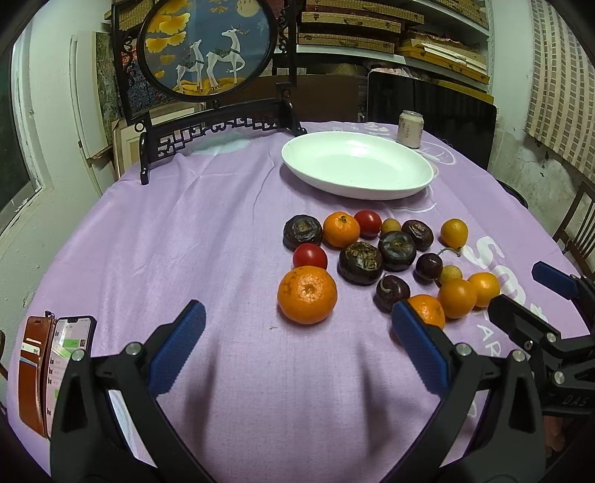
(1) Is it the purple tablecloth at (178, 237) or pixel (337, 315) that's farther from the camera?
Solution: My answer is the purple tablecloth at (178, 237).
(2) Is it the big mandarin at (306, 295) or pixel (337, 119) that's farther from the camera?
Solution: My answer is pixel (337, 119).
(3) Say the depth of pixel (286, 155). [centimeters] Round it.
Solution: Approximately 35 cm.
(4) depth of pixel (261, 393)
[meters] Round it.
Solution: It's 0.13 m away.
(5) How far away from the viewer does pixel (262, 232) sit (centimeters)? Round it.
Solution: It's roughly 25 cm from the lens.
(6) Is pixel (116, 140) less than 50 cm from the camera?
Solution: no
